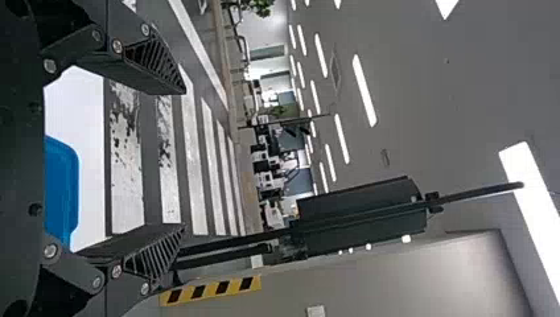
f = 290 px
**Question:** Which is nearer to us in this shot, the point at (489, 246) or the point at (208, 197)?
A: the point at (208, 197)
B: the point at (489, 246)
**Answer:** B

**Question:** Estimate, in the real 3D scene, the distance from the point at (414, 157) to the point at (223, 254).
A: 1.5 metres
B: 2.5 metres
**Answer:** B

**Question:** Tell me the distance from the viewpoint to the point at (353, 141).
A: 9.8 metres
B: 6.2 metres
C: 4.0 metres
**Answer:** B

**Question:** Is the separation between the point at (414, 157) and the camera under 5.6 metres?
A: No
B: Yes
**Answer:** B

**Question:** Depth ordering question: the point at (247, 173) in front of the point at (449, 238) relative to the camera?
A: Yes
B: No
**Answer:** B

**Question:** Distance of the point at (223, 254) from the lens?
A: 2.3 metres
B: 4.3 metres
**Answer:** A

